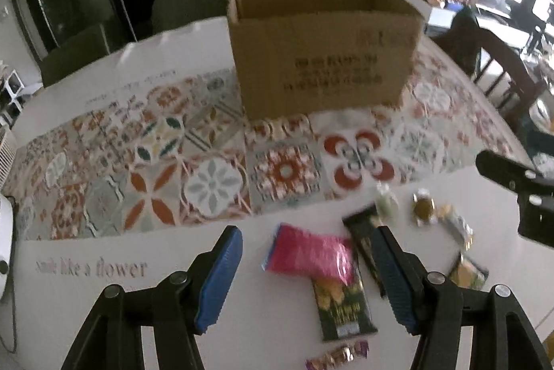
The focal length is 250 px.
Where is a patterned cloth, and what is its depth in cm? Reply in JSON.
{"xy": [177, 154], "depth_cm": 30.3}
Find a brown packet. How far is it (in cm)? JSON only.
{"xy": [366, 221], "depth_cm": 24.5}
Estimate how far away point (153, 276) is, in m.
0.213
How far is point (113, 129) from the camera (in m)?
0.334
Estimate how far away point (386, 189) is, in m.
0.272
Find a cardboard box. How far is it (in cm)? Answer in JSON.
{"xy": [313, 47], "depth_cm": 24.7}
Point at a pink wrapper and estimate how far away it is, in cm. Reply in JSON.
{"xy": [299, 251], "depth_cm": 21.1}
